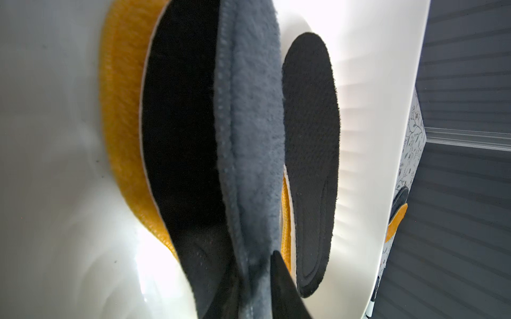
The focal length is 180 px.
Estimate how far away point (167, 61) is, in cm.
8.1
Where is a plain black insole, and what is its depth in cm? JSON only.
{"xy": [311, 111], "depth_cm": 14.6}
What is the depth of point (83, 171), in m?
0.084
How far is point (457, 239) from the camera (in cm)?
54.5
